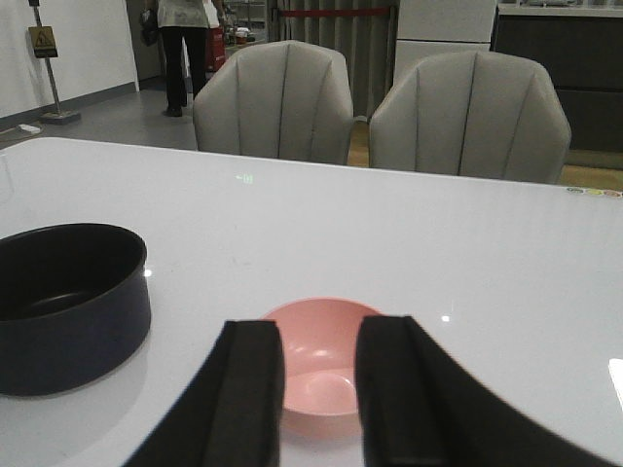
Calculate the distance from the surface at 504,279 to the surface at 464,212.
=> 19.0 cm or so.
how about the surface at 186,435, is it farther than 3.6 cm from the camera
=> yes
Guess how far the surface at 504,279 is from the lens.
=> That's 58.0 cm.
